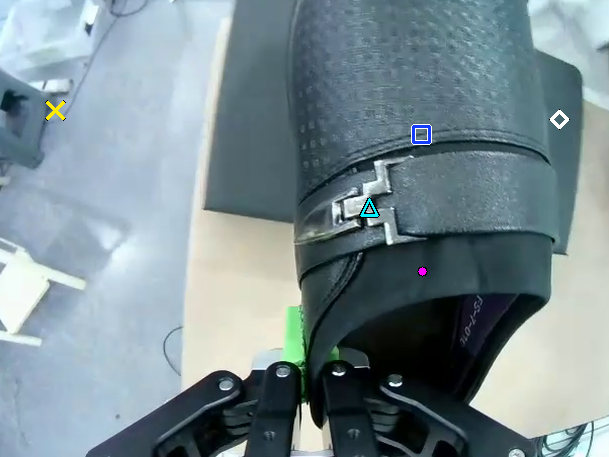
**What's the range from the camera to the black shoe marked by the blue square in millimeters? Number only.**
84

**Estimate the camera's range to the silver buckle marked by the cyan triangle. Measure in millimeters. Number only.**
86

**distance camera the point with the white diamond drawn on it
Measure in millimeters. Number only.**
366

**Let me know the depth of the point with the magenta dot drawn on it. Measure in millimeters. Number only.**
83

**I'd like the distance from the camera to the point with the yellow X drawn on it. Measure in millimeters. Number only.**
1338

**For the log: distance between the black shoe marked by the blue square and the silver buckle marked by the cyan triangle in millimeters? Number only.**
22

